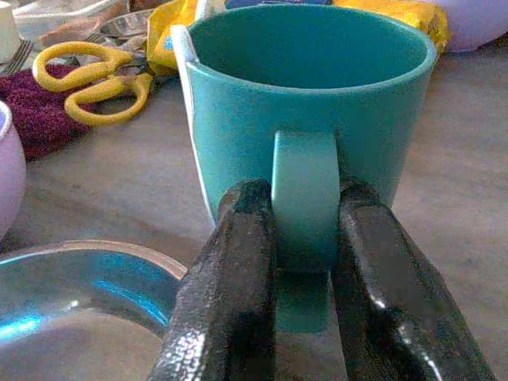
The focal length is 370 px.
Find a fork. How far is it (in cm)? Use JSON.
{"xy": [16, 63], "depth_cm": 33.7}
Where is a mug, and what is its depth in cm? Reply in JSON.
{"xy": [305, 95], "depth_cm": 8.3}
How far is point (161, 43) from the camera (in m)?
0.314
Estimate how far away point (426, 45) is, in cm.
11.4
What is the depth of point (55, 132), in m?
0.263
